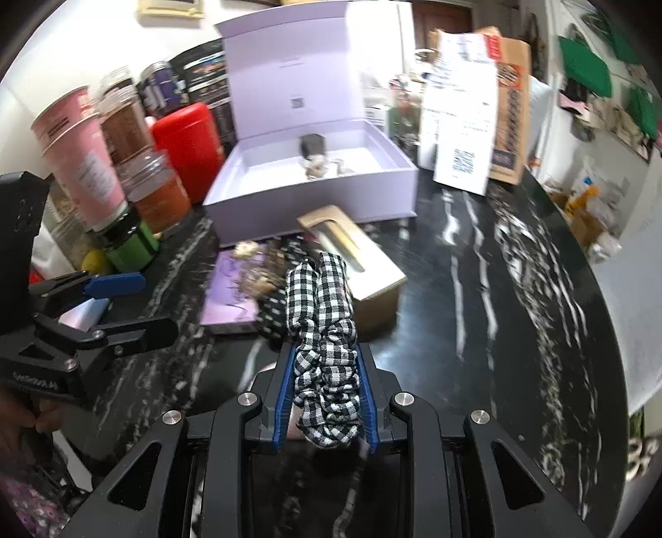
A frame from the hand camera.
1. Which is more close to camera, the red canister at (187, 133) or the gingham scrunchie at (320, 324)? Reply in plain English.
From the camera's viewpoint, the closer of the red canister at (187, 133) and the gingham scrunchie at (320, 324) is the gingham scrunchie.
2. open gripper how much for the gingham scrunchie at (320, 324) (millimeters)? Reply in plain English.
Measured across, the gingham scrunchie at (320, 324) comes to 24 mm.
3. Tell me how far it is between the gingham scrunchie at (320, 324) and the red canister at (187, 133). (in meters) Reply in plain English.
The distance from the gingham scrunchie at (320, 324) to the red canister at (187, 133) is 0.337 m.
